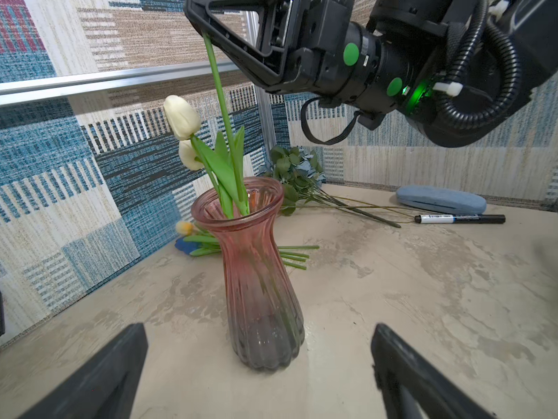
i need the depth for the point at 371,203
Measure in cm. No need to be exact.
63 centimeters
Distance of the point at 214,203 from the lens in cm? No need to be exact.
26 centimeters
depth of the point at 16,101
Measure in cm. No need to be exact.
34 centimeters
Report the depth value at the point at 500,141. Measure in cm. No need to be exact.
55 centimeters
